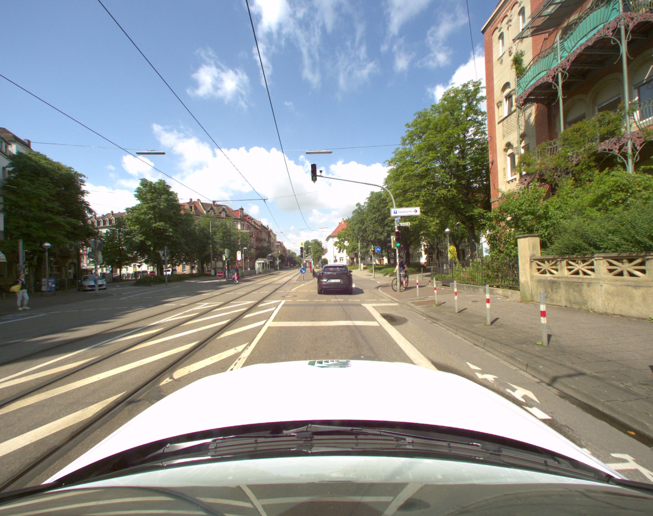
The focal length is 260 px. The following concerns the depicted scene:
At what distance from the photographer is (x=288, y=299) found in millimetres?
11299

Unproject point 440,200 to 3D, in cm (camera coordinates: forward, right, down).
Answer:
(2089, 911, -449)

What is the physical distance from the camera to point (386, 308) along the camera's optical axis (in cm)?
879

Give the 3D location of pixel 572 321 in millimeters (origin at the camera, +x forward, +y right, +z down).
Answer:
(5467, 5166, 1325)

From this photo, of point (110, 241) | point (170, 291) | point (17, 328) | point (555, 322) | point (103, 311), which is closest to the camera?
point (555, 322)

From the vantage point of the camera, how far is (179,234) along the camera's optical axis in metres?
38.6

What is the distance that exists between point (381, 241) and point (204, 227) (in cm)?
2921

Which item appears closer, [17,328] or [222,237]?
[17,328]

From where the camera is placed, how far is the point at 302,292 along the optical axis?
13.9m

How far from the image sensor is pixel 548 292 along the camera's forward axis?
24.4 feet

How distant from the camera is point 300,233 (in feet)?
85.2

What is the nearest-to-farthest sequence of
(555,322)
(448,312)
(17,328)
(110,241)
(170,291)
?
(555,322), (448,312), (17,328), (170,291), (110,241)

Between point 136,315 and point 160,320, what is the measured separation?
1.93 m

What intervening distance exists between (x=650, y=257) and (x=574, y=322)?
74.6 inches

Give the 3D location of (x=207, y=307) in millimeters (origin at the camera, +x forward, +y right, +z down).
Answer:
(9998, -4621, 1872)

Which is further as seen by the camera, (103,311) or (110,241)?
(110,241)

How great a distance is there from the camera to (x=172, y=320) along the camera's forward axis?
7599 millimetres

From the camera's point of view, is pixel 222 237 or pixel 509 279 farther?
pixel 222 237

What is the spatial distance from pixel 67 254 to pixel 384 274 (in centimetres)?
4536

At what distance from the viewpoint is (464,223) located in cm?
2185

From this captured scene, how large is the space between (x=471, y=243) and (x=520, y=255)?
49.5ft

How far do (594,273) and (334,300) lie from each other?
7.64 meters

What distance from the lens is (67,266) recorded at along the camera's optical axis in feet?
134
